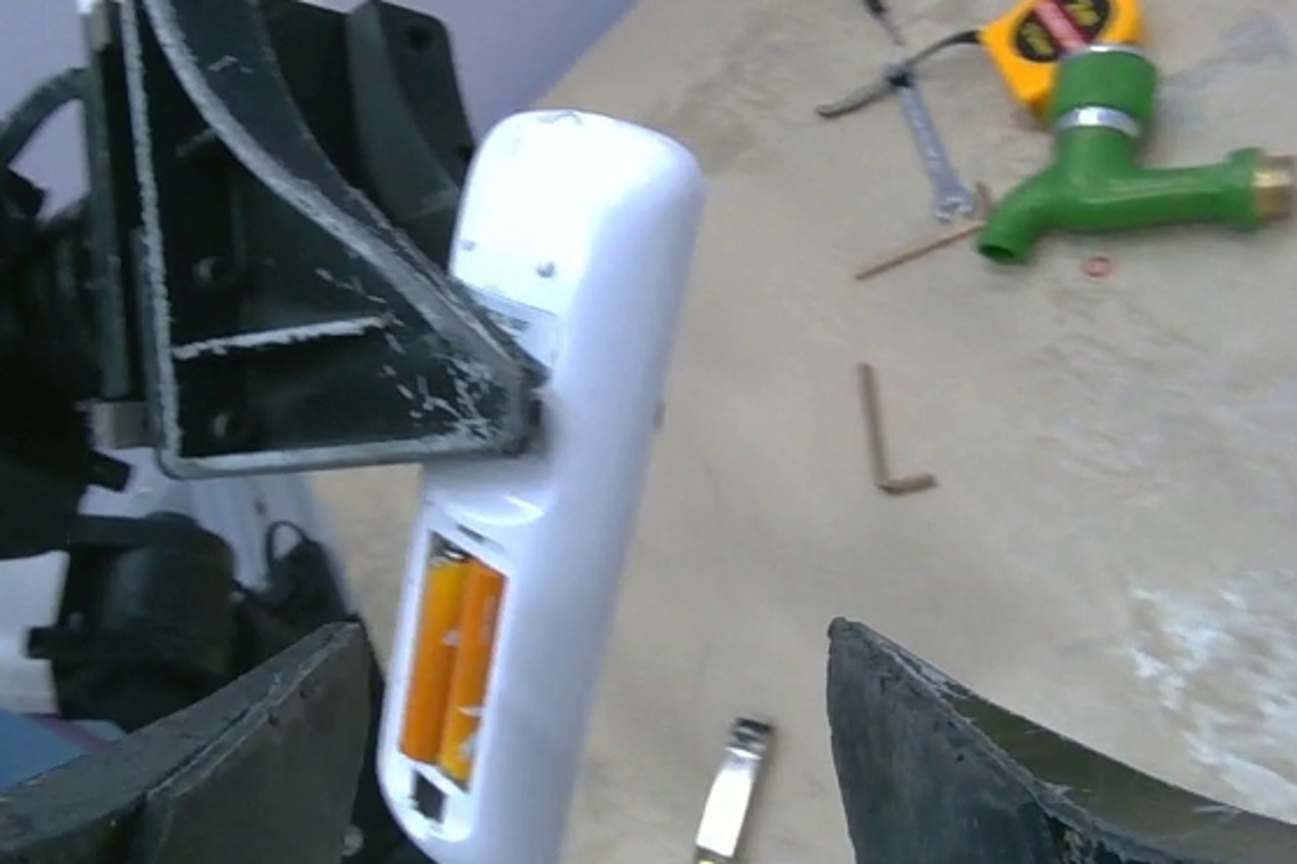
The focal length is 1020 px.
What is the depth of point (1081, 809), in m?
0.078
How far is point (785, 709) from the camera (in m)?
0.374
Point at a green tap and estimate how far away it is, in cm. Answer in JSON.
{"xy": [1095, 194], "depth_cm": 37.2}
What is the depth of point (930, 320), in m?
0.413
